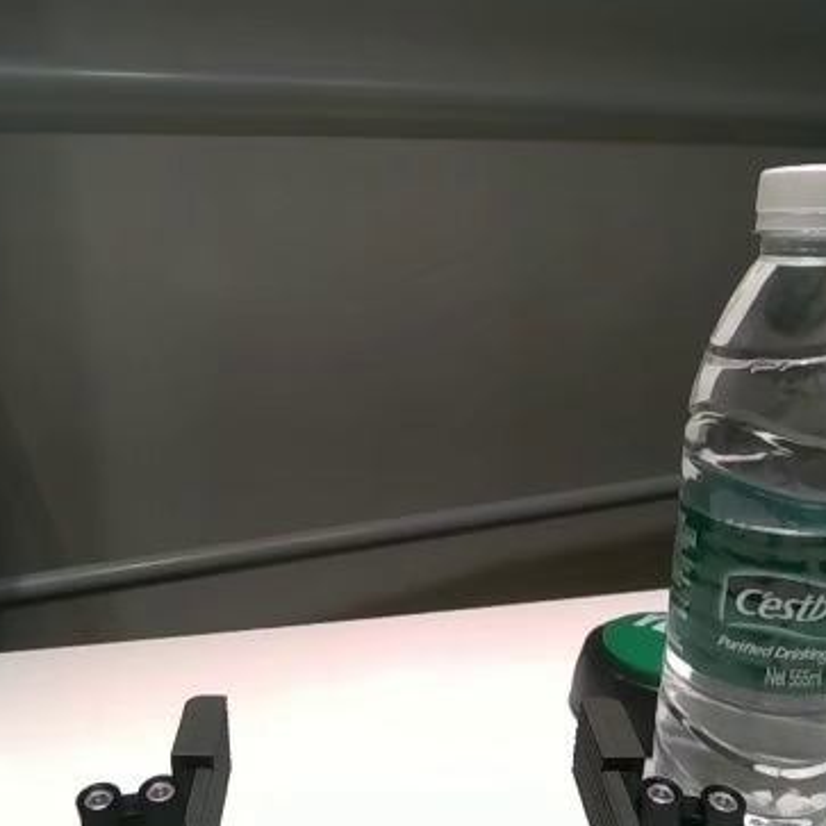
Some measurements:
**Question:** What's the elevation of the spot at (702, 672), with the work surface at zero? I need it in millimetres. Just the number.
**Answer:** 67

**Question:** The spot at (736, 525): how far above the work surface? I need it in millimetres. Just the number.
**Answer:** 120

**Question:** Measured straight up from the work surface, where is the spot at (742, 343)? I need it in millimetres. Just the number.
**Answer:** 174

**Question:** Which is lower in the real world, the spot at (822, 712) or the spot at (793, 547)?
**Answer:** spot at (822, 712)

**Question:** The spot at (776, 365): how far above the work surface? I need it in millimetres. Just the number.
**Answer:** 168

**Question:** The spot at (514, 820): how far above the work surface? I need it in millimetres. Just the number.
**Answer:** 0

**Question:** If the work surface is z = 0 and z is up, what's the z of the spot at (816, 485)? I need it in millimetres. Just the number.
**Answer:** 135

